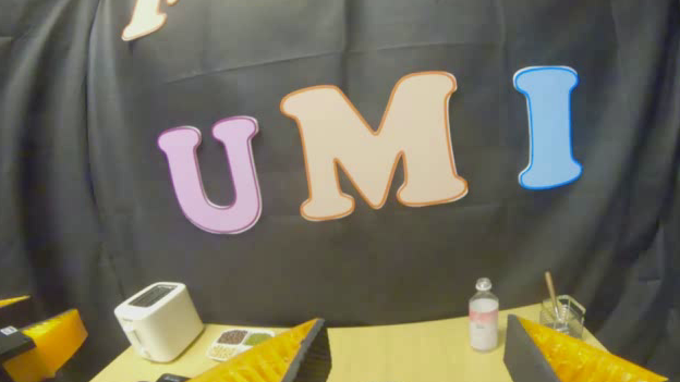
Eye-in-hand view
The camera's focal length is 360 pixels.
Report the depth value at point (458, 128). Answer in cm.

That's 69.2 cm.

Point (463, 110) closer than point (192, 96)? Write 1 for yes and 0 for no.

1

Next, the distance between point (575, 4) and point (655, 110). Answer in cm.

Roughly 37.2 cm in a straight line.

Along the viewing direction, how far away is point (575, 4)? Answer in cm.

56.3 cm from the camera.

What's the camera's distance to point (583, 103)? Answer in cm.

About 62.4 cm from the camera.

What's the distance to point (620, 16) from the camera position? Answer in cm.

I'd estimate 54.5 cm.

how far away is point (655, 110) from the camera in this shot
Answer in cm.

Looks like 59.0 cm.

